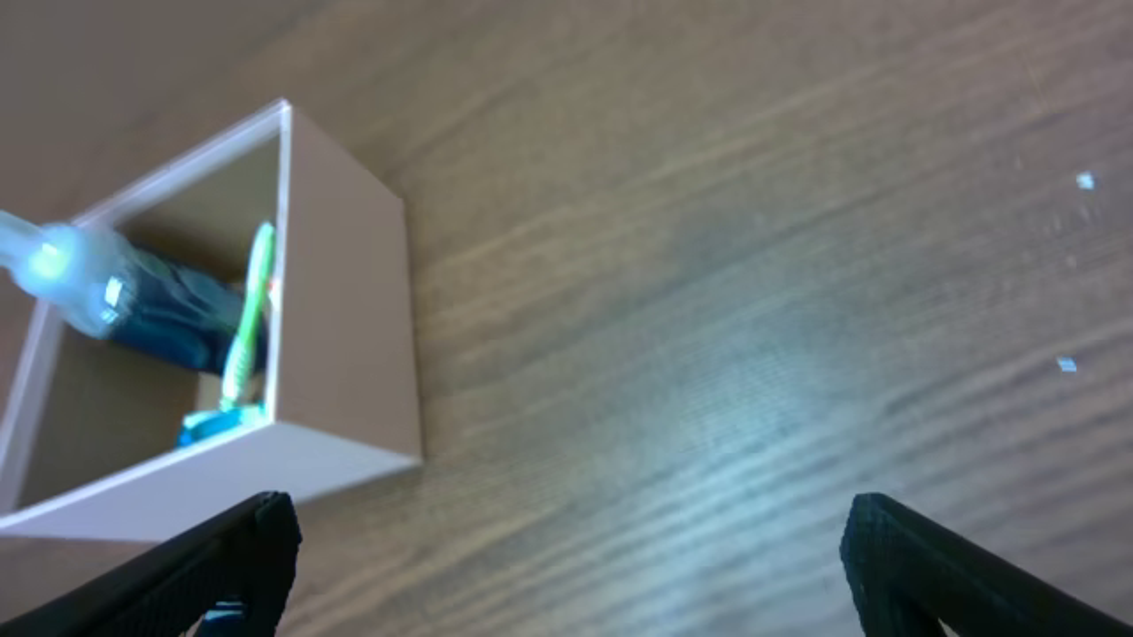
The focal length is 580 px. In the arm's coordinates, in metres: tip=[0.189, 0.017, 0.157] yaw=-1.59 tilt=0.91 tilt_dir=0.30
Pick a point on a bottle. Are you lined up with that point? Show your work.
Bottle: pixel (135, 299)
Spot straight below the gripper: (712, 553)
Error right in the picture ≈ -0.291 m
Error up in the picture ≈ 0.127 m
Picture right, in the arm's axes = (cos(yaw), sin(yaw)) = (cos(-1.59), sin(-1.59)) = (-0.019, -1.000)
Picture up, in the arm's axes = (-sin(yaw), cos(yaw)) = (1.000, -0.019)
Move = error right × picture right + error up × picture up = -0.291 × (-0.019, -1.000) + 0.127 × (1.000, -0.019) = (0.133, 0.289) m
New position = tip + move = (0.189, 0.017) + (0.133, 0.289) = (0.322, 0.306) m
Length of the move = √(0.133² + 0.289²) = 0.318 m
Lined up (within 0.02 m)? 0.318 ≥ 0.02, so no
